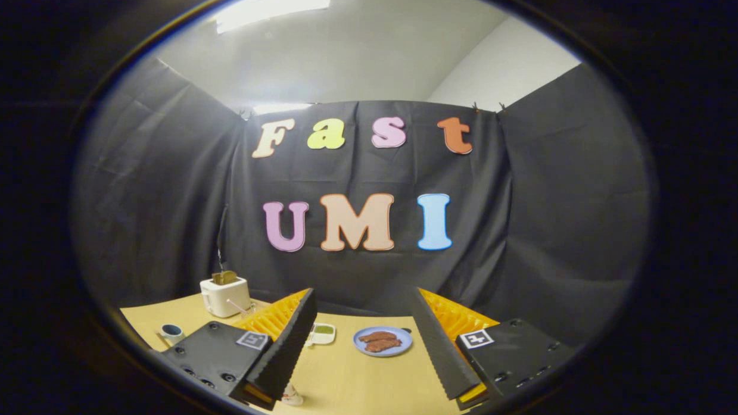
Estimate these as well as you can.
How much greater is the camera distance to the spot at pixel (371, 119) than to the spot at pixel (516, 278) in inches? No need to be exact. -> 15
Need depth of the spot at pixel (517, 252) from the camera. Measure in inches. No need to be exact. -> 30
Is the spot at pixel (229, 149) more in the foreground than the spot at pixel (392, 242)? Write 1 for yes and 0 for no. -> 0
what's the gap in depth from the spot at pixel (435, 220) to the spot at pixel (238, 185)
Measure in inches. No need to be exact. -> 10
